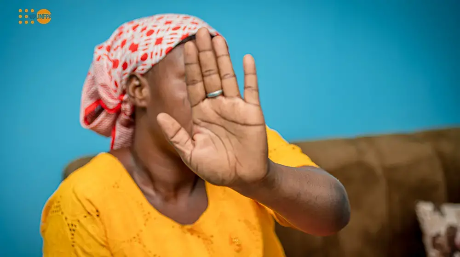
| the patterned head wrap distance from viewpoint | 1.26m. |
